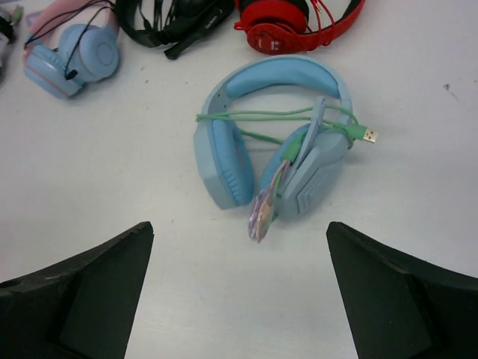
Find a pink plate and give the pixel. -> Can't see any pink plate
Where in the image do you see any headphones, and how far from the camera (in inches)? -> column 224, row 160, 12.0 inches
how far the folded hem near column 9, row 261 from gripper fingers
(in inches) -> Not in the image
